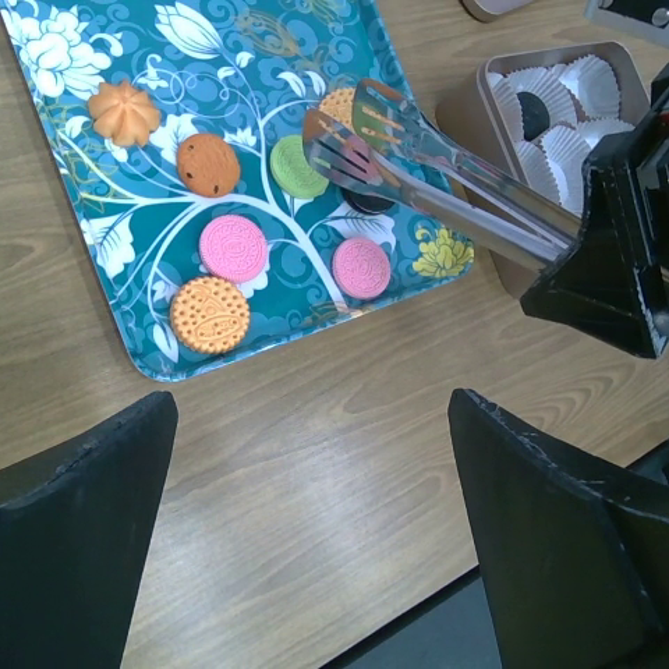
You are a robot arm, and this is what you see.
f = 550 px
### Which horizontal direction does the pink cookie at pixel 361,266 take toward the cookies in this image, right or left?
left

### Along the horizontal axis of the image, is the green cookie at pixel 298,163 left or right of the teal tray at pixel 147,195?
right

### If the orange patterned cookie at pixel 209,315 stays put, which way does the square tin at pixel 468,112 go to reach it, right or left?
left

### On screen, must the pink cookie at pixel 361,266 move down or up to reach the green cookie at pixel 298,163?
up

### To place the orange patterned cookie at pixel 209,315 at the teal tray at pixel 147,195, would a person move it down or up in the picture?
up

